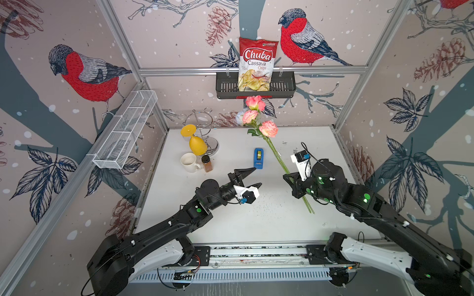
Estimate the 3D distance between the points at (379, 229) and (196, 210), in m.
0.506
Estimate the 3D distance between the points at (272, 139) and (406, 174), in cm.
57.3
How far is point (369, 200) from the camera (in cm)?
44.7
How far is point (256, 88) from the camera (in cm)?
88.1
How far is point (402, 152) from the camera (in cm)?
75.2
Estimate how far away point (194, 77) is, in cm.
101.2
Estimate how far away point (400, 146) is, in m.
0.761
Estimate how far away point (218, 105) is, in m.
1.144
